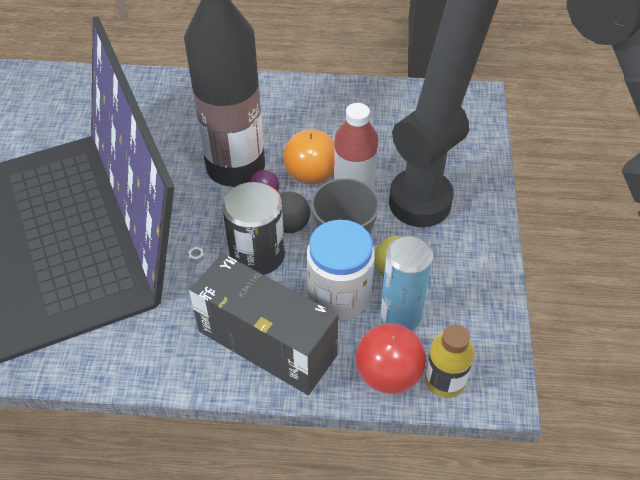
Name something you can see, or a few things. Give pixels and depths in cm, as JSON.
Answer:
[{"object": "can", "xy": [254, 226], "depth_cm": 95.8}, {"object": "laptop", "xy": [84, 222], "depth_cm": 108.5}]

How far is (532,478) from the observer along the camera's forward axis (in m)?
1.767

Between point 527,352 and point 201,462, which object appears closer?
point 527,352

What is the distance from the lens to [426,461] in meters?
1.792

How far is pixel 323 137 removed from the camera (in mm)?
1104

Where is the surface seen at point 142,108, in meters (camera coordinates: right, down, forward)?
(-0.280, -0.208, 1.246)

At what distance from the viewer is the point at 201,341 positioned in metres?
0.981

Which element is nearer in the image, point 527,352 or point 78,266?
point 527,352

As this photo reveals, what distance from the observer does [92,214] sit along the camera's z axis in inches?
43.04

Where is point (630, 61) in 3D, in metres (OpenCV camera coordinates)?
(0.269, -0.155, 0.683)

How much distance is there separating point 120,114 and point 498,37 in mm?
2029

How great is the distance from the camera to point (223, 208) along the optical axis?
0.975 m

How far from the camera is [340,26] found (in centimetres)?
278.6

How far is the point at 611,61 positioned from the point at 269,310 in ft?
7.086

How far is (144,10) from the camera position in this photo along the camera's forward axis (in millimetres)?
2847

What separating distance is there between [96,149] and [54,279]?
0.238m

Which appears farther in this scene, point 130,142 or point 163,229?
point 130,142

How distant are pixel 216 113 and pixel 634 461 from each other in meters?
1.321
